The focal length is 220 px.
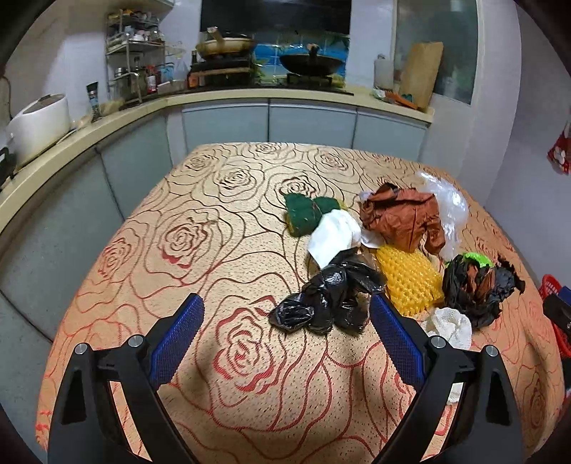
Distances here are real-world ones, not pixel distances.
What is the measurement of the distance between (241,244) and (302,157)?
0.862 feet

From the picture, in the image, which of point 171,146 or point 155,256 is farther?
point 171,146

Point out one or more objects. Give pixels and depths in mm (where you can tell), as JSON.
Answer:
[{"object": "yellow foam net", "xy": [410, 275]}, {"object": "rice cooker", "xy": [37, 125]}, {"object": "green scrap", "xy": [303, 210], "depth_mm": 231}, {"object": "rose-patterned table", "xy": [214, 250], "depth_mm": 220}, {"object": "kitchen counter", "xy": [114, 122], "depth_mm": 406}, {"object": "crumpled black bag", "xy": [326, 299], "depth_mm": 146}]

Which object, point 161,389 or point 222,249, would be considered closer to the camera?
point 161,389

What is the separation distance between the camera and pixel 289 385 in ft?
0.42

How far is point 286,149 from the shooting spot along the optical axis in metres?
0.44

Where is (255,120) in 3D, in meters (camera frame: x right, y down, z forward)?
(-0.119, -0.470, 0.790)

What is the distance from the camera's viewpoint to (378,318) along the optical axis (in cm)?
10.0

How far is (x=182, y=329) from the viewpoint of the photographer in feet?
0.28

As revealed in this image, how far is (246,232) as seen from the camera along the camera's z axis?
24.3 centimetres

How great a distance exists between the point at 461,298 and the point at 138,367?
0.745 ft

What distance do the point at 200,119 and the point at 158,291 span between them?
828mm

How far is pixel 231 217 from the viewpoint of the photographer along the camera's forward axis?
10.32 inches

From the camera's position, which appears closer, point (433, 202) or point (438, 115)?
point (433, 202)

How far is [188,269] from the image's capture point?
0.20 meters

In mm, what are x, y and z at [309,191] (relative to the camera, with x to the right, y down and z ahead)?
(36, -66, 314)

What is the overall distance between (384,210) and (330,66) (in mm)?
988

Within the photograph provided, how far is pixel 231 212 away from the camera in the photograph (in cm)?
26.9
